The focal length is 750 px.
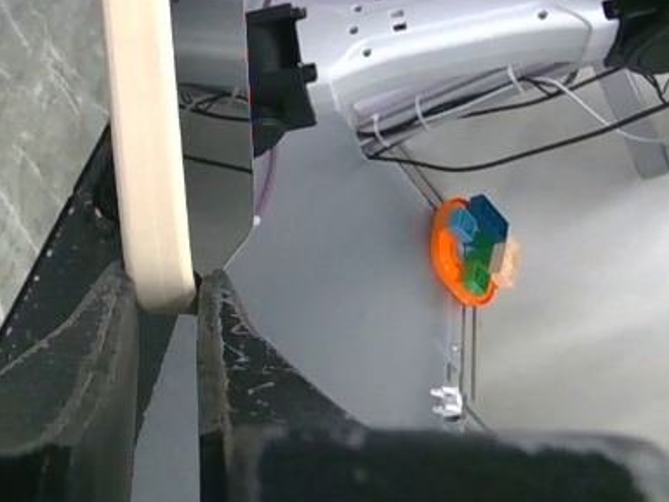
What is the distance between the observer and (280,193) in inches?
28.11

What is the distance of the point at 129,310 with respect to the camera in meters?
0.115

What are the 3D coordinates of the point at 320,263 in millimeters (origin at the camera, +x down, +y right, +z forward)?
(11, -16, 739)

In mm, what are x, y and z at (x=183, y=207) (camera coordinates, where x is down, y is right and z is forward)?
(-8, -27, 129)

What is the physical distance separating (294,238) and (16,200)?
0.306 meters

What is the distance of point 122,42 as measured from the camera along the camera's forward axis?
0.120 m

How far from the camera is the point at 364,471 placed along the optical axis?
0.114 feet

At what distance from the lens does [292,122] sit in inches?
20.10

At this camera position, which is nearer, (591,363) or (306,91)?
(306,91)

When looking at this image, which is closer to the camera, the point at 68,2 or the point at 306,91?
the point at 306,91

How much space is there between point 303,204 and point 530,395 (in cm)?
114.1

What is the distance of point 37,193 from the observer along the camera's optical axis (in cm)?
46.8

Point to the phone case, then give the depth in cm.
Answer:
(139, 32), 12.0 cm

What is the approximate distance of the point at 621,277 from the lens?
1.371m

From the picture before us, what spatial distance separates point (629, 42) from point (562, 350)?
3.847 ft

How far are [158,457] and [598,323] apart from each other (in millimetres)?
1163

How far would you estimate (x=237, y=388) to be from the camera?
0.283 feet

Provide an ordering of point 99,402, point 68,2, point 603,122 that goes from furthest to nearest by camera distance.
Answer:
point 603,122, point 68,2, point 99,402
